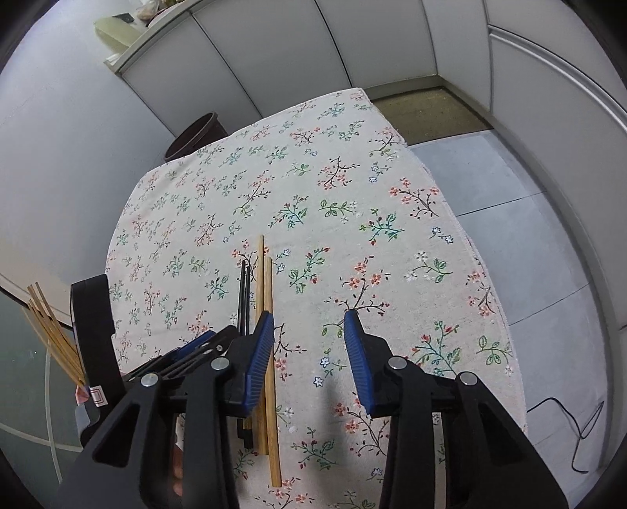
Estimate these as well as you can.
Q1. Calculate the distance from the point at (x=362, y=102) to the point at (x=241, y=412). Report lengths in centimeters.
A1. 44.4

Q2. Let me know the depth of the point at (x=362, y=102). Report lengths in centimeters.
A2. 34.7

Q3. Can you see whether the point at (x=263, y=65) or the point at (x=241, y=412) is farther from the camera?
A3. point at (x=263, y=65)

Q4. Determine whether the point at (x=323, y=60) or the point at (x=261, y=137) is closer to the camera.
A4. point at (x=261, y=137)

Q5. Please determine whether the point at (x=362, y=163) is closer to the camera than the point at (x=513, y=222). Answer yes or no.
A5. Yes.

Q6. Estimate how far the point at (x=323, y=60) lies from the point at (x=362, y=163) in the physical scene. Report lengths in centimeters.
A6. 76.3

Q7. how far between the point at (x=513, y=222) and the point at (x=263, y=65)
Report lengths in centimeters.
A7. 98.1

